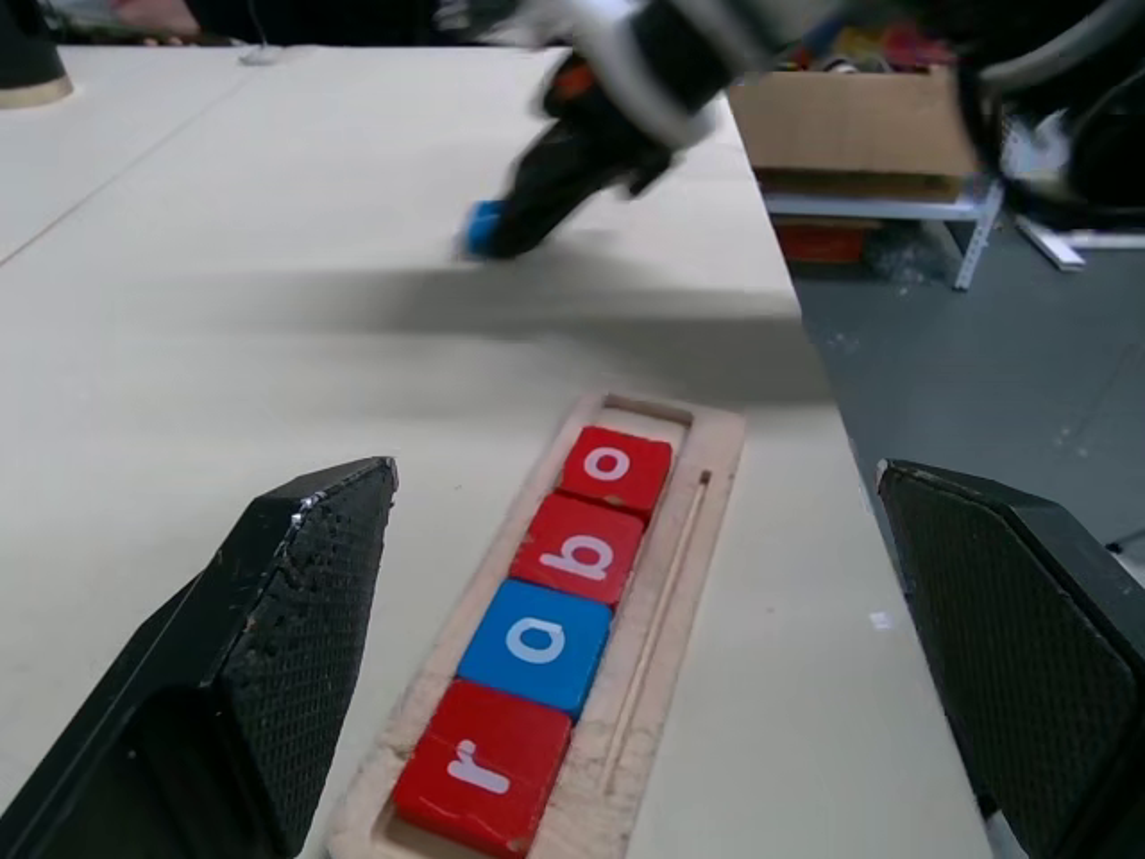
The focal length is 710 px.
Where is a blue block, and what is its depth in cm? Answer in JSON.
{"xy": [539, 643], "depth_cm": 17.6}
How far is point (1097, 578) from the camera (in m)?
0.066
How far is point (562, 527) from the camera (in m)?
0.204
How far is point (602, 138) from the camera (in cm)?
28.1
